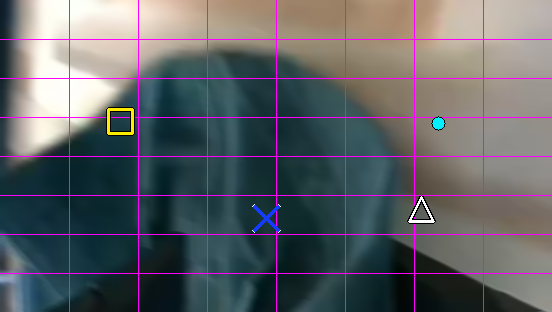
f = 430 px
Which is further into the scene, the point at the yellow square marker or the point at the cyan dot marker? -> point at the yellow square marker
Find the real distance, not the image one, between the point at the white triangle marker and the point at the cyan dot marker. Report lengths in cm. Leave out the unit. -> 2.8
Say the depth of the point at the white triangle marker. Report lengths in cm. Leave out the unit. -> 14.0
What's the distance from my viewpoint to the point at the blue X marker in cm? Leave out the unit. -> 15.6
